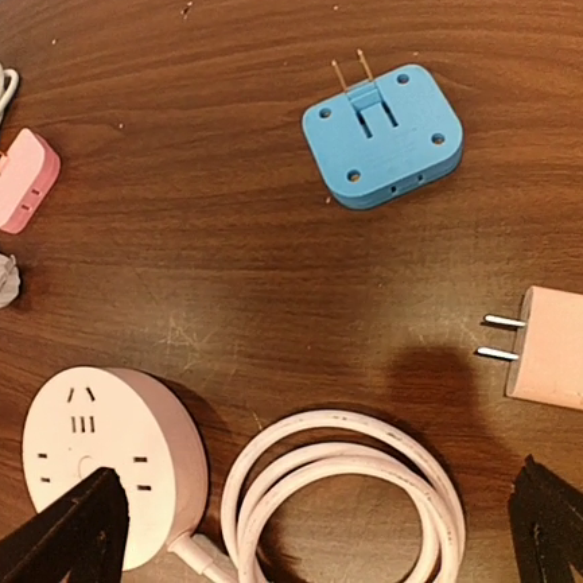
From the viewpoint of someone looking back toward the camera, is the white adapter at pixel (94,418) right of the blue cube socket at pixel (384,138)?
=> yes
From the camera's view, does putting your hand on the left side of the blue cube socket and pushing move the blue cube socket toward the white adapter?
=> no
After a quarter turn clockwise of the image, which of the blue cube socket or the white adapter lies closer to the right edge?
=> the blue cube socket
